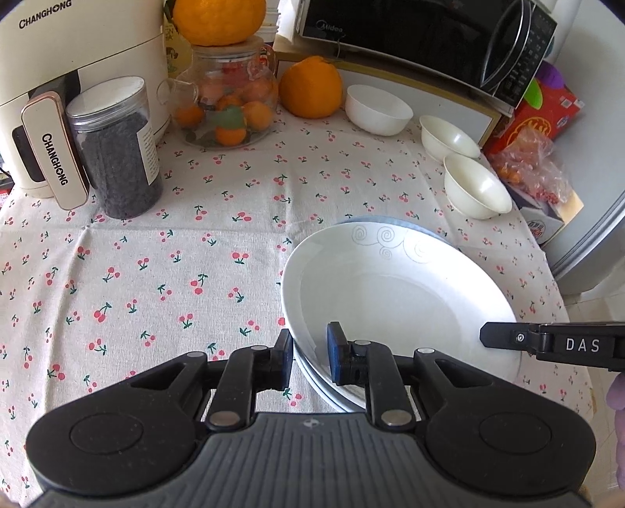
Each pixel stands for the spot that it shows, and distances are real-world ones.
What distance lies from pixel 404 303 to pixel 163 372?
17.8 cm

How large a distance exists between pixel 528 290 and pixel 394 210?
20.8cm

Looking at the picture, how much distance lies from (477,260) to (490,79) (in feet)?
1.172

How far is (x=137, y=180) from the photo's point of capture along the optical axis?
21.5 cm

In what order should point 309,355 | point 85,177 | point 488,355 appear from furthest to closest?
point 85,177, point 488,355, point 309,355

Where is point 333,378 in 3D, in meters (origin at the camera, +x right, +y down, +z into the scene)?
(0.009, 0.044, 0.107)

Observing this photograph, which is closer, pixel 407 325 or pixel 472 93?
pixel 407 325

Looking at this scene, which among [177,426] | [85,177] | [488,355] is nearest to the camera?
[177,426]

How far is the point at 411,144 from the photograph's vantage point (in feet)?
1.375

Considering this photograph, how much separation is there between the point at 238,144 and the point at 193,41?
0.137m

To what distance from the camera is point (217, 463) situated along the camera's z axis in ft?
0.144

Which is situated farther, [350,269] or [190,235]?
[190,235]

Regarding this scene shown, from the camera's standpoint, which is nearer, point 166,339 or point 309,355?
point 309,355

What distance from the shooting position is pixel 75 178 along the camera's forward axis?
181 millimetres

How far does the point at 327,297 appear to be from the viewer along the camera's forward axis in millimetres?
194

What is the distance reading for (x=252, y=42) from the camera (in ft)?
0.791

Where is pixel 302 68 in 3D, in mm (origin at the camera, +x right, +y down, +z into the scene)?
(-10, -271, 335)

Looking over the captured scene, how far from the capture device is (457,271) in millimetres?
215

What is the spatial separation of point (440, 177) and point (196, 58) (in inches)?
14.05

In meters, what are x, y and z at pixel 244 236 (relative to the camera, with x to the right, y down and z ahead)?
(-0.057, -0.025, 0.249)

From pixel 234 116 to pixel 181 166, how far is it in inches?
3.17

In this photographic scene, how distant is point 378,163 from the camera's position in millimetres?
363

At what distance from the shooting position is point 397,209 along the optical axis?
31.7 cm
